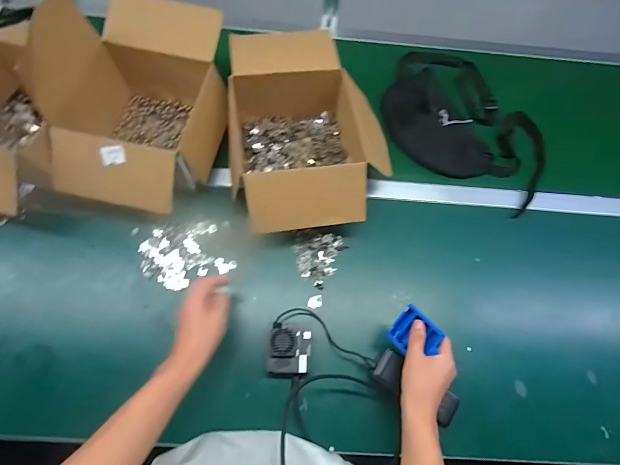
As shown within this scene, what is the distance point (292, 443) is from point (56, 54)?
2.143ft

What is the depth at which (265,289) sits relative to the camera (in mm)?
613

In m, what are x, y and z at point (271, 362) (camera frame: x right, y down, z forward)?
(-0.061, 0.205, 0.540)

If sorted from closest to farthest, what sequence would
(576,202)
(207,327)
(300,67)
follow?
(207,327)
(300,67)
(576,202)

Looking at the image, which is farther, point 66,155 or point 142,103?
point 142,103

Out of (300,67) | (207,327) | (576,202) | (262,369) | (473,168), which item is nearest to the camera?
(207,327)

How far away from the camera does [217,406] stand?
0.54 m

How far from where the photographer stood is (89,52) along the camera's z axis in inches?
22.79

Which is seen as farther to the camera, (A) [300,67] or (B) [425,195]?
(B) [425,195]

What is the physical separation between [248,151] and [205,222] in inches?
6.56

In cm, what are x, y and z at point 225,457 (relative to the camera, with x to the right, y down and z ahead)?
(-10.0, 26.7, 40.6)

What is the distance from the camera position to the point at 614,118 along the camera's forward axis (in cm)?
146.4

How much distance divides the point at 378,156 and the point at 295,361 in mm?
382

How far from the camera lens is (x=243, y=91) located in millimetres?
649

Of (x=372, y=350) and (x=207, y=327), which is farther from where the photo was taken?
(x=372, y=350)

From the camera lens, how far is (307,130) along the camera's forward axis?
0.73 metres

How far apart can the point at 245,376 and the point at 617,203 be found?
83.3 centimetres

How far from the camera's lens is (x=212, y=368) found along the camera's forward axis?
0.56 meters

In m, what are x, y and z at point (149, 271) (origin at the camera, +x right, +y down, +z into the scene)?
(-0.285, 0.069, 0.605)

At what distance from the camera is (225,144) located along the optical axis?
26.64 inches

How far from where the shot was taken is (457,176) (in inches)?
28.41

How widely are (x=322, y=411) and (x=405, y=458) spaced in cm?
14.9

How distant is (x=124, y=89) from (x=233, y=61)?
0.840 feet
